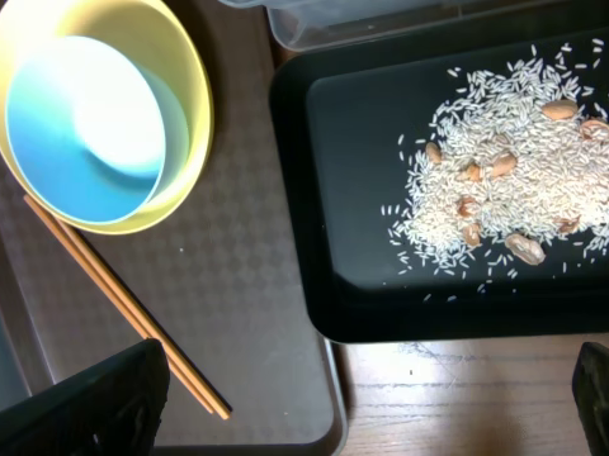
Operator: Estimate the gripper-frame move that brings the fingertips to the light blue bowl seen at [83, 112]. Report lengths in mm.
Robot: left: 220, up: 21, forward: 249
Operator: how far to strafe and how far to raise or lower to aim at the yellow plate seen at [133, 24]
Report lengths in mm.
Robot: left: 167, up: 81
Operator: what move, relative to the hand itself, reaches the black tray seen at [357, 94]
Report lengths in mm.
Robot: left: 7, up: 37, forward: 216
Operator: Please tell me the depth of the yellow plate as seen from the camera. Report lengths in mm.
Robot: 291
